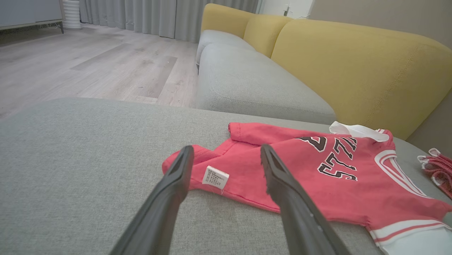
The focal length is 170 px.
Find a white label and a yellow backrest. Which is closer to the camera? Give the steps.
White label: at (215, 177), depth ≈ 18.6 cm
Yellow backrest: at (353, 71), depth ≈ 71.0 cm
Compare the depths: 18.6 < 71.0
Closer: white label
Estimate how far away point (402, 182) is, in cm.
29.7
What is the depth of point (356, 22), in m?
1.074
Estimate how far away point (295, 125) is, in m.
0.437
